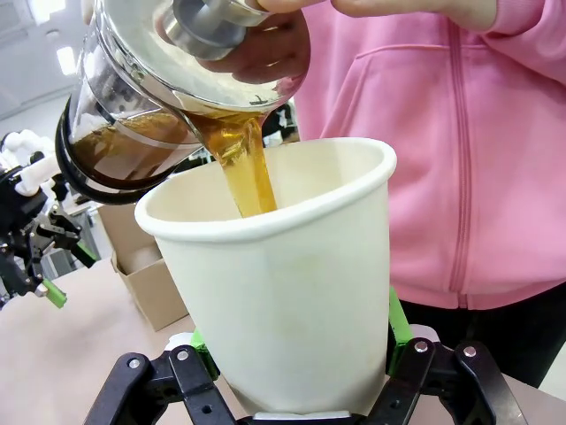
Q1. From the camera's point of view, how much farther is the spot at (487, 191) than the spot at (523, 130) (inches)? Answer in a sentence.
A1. Depth difference is 1.2 in.

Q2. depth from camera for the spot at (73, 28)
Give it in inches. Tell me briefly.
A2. Looks like 96.1 in.

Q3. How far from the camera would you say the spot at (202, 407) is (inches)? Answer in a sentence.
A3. The depth is 3.3 in.

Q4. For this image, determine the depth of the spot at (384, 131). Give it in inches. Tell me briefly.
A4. 11.0 in or so.

